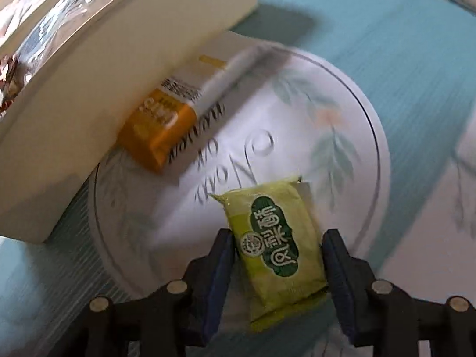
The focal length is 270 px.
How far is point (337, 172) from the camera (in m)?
0.150
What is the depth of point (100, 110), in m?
0.139
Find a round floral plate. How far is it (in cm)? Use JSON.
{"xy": [365, 145], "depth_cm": 15.5}
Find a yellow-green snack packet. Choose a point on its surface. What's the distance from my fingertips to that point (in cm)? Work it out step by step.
Where the fingertips would meet: at (280, 240), depth ≈ 12.9 cm
Yellow-green snack packet: at (282, 250), depth ≈ 11.4 cm
Forward = object depth - fingertip depth = 11.4 - 12.9 = -1.5 cm
Right of the fingertips ≈ 0.1 cm
Down from the fingertips ≈ 0.0 cm
Straight-line distance = √(forward² + right² + down²) = √((-1.5)² + 0.1² + 0.0²) = 1.5 cm
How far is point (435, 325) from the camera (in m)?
0.062
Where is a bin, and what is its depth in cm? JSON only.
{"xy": [58, 145], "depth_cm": 12.0}
